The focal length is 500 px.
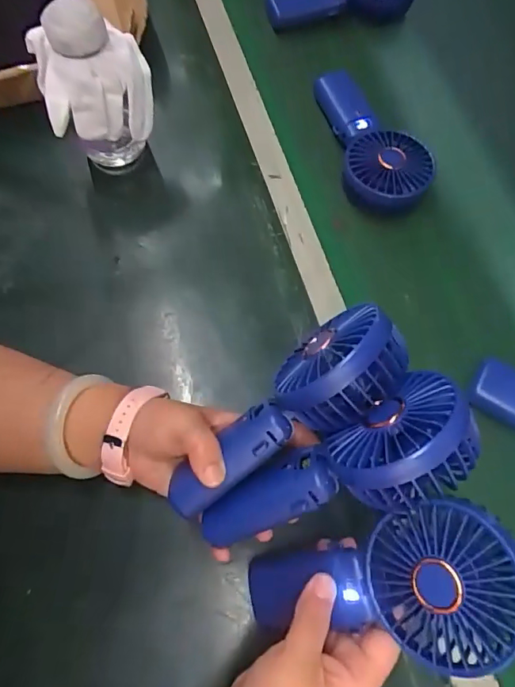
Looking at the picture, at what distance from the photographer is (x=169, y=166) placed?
0.508 m

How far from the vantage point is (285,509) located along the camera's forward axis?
311 mm

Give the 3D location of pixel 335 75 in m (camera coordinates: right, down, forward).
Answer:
(0.083, -0.286, 0.516)

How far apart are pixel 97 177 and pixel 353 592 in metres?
0.422

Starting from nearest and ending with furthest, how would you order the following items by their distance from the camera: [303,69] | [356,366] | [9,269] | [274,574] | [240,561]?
[356,366] < [274,574] < [240,561] < [9,269] < [303,69]

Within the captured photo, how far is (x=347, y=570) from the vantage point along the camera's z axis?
319mm

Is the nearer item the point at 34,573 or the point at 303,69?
the point at 34,573

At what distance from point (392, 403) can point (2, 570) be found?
1.055 feet

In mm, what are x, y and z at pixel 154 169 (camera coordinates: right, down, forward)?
(-103, -174, 486)

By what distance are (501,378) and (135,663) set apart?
36.6 cm

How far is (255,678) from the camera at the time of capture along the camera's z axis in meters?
0.299

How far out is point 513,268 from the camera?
69.2 centimetres

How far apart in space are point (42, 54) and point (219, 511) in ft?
1.203

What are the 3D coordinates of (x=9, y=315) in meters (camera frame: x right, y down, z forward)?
(-0.225, -0.026, 0.450)

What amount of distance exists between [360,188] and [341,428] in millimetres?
263

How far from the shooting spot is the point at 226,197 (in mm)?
482

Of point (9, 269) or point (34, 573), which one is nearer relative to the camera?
point (34, 573)

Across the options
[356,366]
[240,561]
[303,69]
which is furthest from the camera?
[303,69]

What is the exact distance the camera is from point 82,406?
355mm

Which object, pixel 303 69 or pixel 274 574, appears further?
pixel 303 69

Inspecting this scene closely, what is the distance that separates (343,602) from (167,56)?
0.549 m

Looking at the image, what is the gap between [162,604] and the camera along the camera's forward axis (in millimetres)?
381

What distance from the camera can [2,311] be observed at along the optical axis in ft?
1.475
